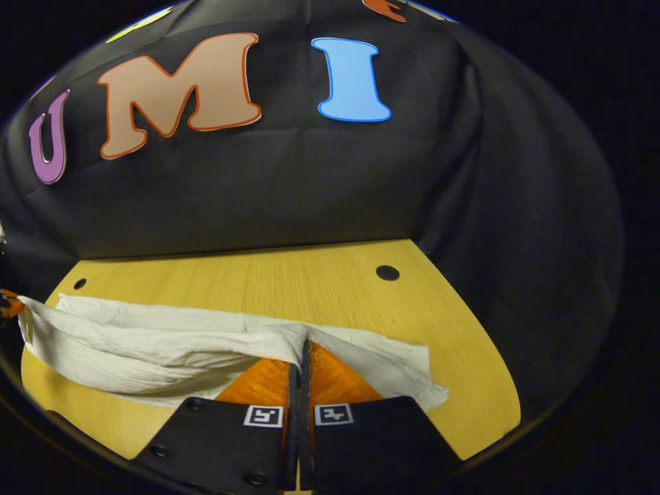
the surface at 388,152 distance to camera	45.8 centimeters.
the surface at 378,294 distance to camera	43.3 centimeters.
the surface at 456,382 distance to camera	24.5 centimeters.
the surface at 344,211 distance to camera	52.1 centimeters.
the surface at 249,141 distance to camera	37.2 centimeters.
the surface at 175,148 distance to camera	32.4 centimeters.
